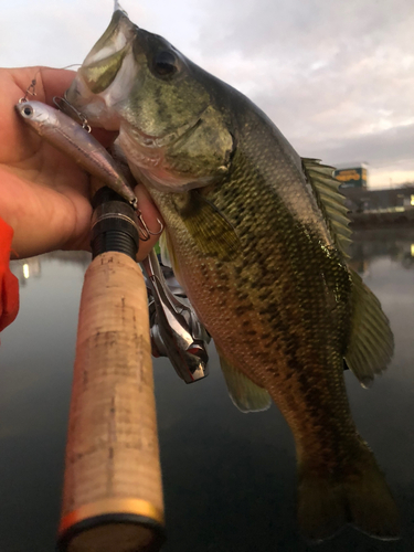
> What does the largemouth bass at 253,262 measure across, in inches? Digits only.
3.6
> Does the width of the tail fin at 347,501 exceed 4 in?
nope
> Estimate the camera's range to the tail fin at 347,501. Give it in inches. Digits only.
7.7
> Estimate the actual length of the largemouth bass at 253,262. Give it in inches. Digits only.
12.2
